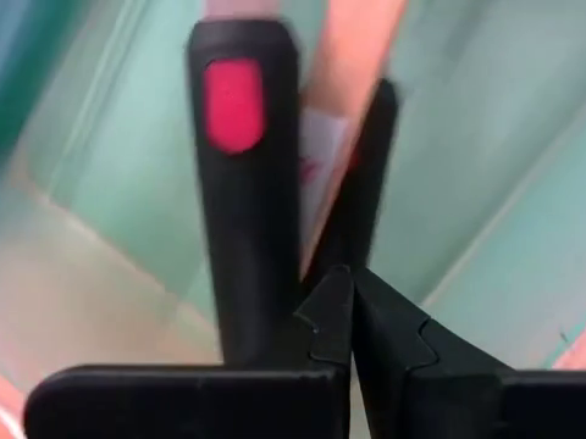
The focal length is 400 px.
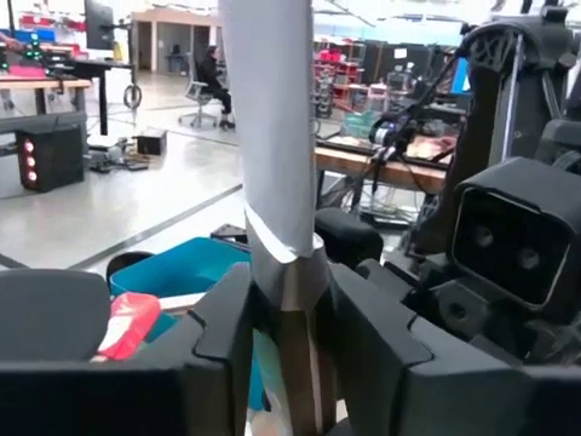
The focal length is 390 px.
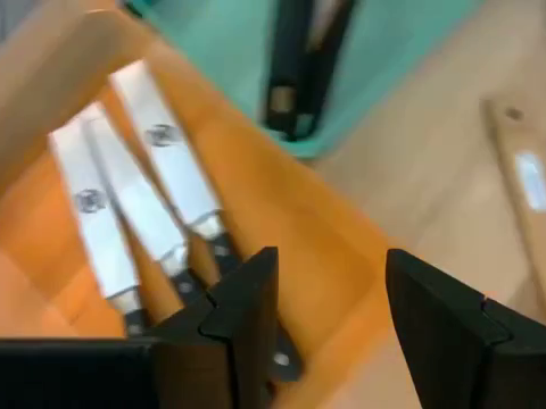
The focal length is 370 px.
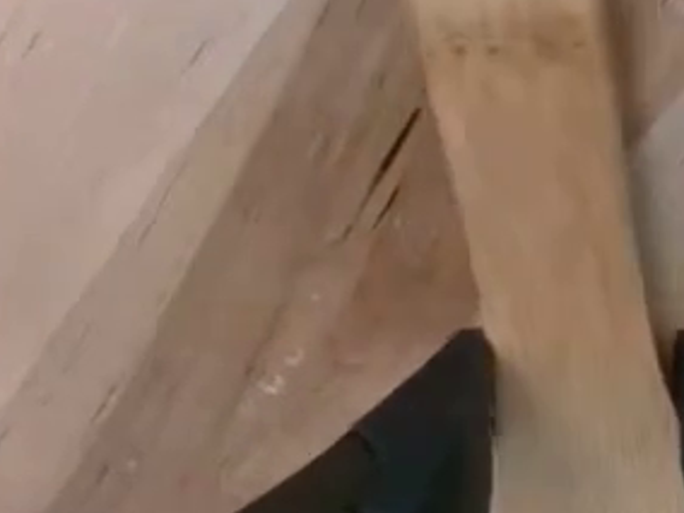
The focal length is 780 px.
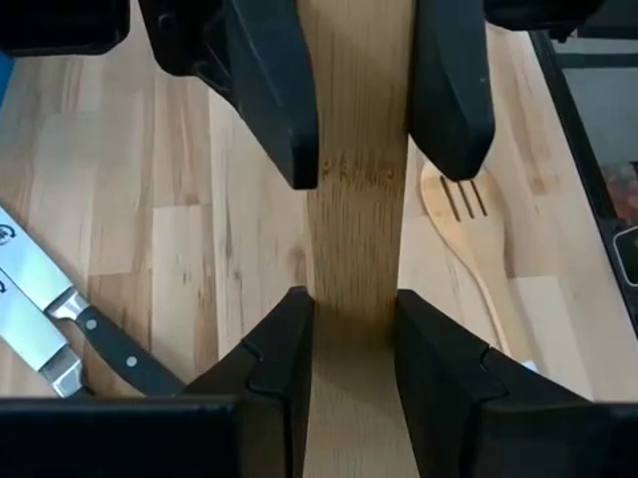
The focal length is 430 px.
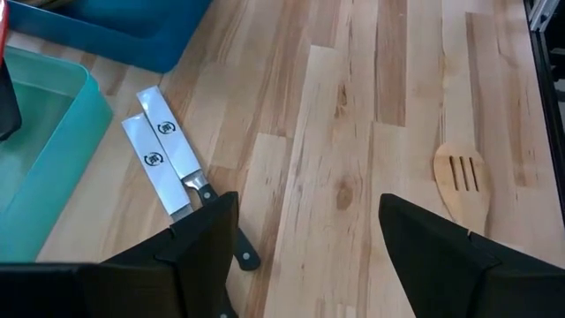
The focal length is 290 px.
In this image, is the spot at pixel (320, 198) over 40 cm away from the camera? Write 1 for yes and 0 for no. 0
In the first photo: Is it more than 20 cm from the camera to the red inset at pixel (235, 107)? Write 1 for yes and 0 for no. 0
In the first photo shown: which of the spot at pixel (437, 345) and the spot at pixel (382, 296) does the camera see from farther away spot at pixel (382, 296)
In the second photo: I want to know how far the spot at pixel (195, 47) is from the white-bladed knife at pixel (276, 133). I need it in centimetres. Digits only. 538.0
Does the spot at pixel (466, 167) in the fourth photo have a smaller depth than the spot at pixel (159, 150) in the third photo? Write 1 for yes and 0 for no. 1
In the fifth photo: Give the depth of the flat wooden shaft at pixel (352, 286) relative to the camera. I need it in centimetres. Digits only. 9.7
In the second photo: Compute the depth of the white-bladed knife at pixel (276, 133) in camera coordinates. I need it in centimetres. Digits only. 6.9
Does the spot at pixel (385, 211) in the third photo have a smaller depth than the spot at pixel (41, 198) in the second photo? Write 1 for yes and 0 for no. 1
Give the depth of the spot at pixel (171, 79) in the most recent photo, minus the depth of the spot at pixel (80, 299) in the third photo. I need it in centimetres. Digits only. 9.7
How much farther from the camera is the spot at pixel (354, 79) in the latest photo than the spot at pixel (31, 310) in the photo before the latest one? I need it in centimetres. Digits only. 9.4
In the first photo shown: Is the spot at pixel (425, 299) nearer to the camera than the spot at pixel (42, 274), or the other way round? spot at pixel (425, 299)
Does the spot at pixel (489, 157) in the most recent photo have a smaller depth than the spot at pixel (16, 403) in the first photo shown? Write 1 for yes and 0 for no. 0
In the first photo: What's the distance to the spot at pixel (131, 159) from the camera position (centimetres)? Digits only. 15.9
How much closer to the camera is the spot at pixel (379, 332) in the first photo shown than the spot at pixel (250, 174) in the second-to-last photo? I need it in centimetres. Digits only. 26.8
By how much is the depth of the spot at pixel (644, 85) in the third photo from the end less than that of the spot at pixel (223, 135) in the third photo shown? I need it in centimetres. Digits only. 17.4
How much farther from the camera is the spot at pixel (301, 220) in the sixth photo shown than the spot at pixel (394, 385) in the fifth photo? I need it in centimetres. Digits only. 20.2
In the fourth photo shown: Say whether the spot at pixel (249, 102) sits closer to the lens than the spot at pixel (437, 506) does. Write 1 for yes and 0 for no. 0
